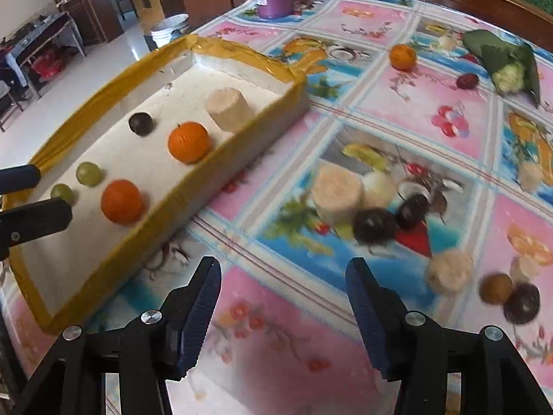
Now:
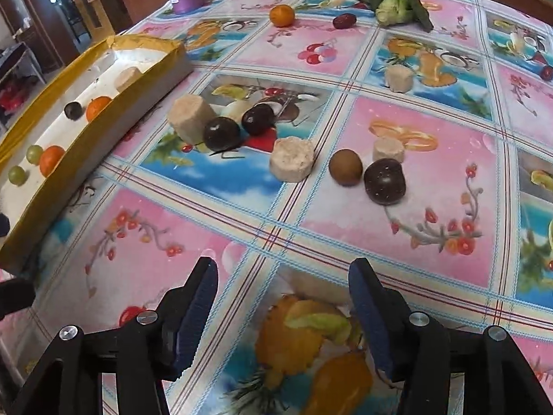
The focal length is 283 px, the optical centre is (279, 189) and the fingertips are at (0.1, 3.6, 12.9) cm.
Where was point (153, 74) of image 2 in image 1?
[272, 115]
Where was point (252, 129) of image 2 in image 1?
[405, 223]
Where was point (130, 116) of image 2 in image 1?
[236, 163]
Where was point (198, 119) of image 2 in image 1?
[355, 208]
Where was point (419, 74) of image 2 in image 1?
[539, 168]
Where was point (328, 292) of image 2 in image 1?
[460, 406]
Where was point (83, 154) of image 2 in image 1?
[176, 208]
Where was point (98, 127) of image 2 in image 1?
[200, 177]
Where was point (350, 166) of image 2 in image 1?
[504, 293]
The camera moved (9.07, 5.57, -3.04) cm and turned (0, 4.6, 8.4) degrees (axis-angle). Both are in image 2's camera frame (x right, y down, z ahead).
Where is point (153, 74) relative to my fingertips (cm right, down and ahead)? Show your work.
Match in image 1: (272, 115)
Lens distortion: too large to triangulate
Estimated depth ~ 23.4 cm
Right of the camera ~ -12.1 cm
Down from the camera ~ -10.9 cm
Offset = (right, down, depth) - fingertips = (-12.1, -10.9, 23.4) - (0.1, 3.6, 12.9) = (-12.2, -14.5, 10.5) cm
Between the fingers? no
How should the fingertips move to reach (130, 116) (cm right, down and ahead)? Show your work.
Match in image 1: (236, 163)
Lens distortion: too large to triangulate
Estimated depth ~ 23.3 cm
Right of the camera ~ -14.1 cm
Down from the camera ~ -6.8 cm
Offset = (right, down, depth) - fingertips = (-14.1, -6.8, 23.3) - (0.1, 3.6, 12.9) = (-14.2, -10.4, 10.4) cm
Between the fingers? no
